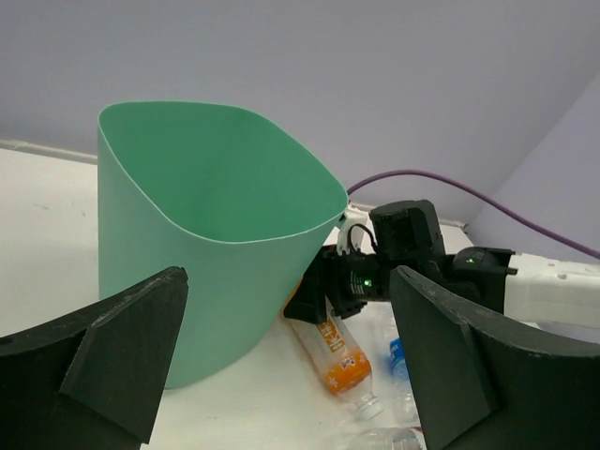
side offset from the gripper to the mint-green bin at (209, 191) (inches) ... left: 4.6
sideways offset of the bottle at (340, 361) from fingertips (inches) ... right: 2.2
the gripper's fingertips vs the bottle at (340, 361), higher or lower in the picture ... higher
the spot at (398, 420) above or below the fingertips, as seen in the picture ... below
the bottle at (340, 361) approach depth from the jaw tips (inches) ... 3.3
